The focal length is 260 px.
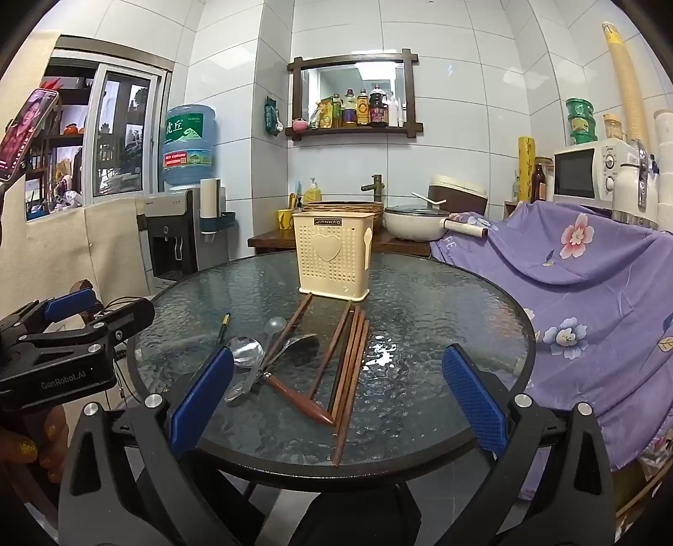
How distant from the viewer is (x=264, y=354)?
0.30 meters

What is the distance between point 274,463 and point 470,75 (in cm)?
177.5

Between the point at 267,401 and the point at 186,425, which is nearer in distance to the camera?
the point at 186,425

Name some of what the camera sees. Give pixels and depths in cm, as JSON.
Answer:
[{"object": "holder", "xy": [332, 256], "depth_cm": 46.8}]

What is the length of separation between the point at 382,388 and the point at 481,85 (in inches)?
64.76

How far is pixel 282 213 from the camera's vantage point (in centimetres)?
136.7

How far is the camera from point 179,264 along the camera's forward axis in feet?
3.45

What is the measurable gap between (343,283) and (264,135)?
1.07 m

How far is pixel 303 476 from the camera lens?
0.487 ft

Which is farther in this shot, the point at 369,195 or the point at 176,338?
the point at 369,195

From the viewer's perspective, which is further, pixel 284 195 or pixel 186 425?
pixel 284 195

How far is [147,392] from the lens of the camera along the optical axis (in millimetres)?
209

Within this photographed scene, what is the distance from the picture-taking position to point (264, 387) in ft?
0.83

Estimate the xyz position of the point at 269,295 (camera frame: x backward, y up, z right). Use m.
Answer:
(-0.507, -0.050, -0.133)

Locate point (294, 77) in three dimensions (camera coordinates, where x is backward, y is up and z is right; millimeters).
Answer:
(-1258, 1196, -255)

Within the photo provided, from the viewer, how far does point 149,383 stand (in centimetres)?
22.9

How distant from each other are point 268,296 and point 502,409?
0.48m

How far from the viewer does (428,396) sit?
23.9 centimetres
